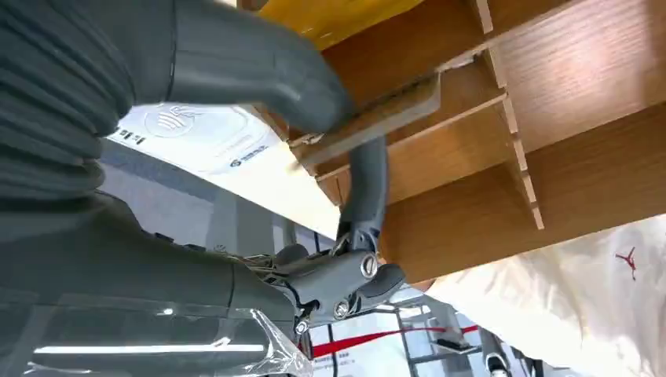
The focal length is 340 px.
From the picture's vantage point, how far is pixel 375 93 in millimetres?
147

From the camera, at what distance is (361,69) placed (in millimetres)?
156

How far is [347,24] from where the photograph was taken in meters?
0.138

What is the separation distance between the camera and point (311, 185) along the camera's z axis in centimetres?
32.5

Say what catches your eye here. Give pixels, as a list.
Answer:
- grey card (369, 122)

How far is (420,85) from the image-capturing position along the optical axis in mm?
142

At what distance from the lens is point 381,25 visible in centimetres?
15.8

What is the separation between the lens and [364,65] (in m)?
0.156
